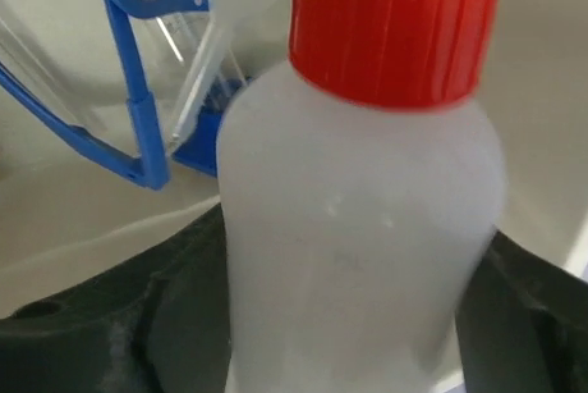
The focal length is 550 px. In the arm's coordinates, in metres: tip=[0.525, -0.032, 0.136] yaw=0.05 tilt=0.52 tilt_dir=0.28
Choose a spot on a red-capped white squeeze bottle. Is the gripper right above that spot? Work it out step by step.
Red-capped white squeeze bottle: at (363, 176)
Where the gripper would land: (220, 24)
Gap right in the picture ~ -0.011 m (measured parallel to the ground, though from here the point appears right of the landing spot)
Gap up in the picture ~ 0.045 m (measured parallel to the ground, though from here the point appears below the landing spot)
Picture right, in the arm's axes = (cos(yaw), sin(yaw)) = (cos(0.05), sin(0.05)) = (0.999, 0.050)
Picture up, in the arm's axes = (-sin(yaw), cos(yaw)) = (-0.050, 0.999)
Move = gap right * picture right + gap up * picture up = -0.011 * (0.999, 0.050) + 0.045 * (-0.050, 0.999) = (-0.013, 0.044) m
Target = tip + move = (0.525, -0.032) + (-0.013, 0.044) = (0.512, 0.012) m
Distance to move = sqrt((-0.013)**2 + 0.044**2) = 0.046 m
Lined up (within 0.02 m)? 0.046 >= 0.02, so no
